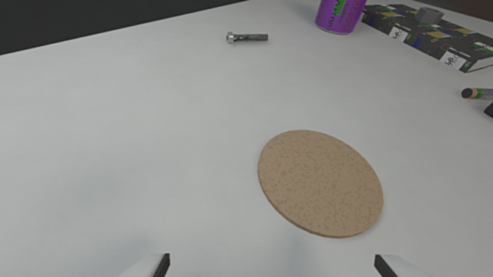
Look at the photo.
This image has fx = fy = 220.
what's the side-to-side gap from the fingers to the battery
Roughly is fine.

right 11 inches

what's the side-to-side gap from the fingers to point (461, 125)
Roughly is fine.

right 9 inches

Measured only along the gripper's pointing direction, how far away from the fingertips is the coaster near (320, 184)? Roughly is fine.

3 inches

